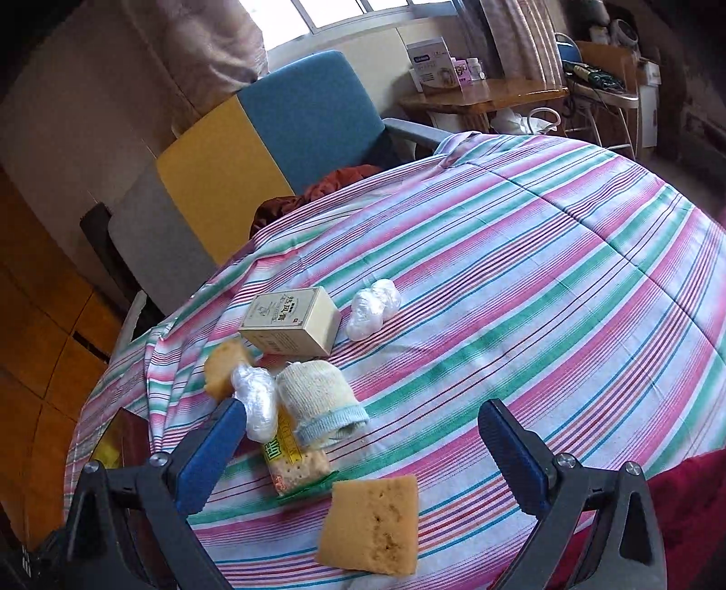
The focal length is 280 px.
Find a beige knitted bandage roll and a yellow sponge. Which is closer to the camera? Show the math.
Beige knitted bandage roll: pixel (316, 394), depth ≈ 20.8 cm
Yellow sponge: pixel (371, 521), depth ≈ 14.1 cm
Depths: 14.1 < 20.8
Closer: yellow sponge
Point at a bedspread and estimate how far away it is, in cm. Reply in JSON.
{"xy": [561, 283], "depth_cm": 21.8}
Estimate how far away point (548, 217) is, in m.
0.272
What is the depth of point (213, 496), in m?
0.221
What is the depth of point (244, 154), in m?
0.742
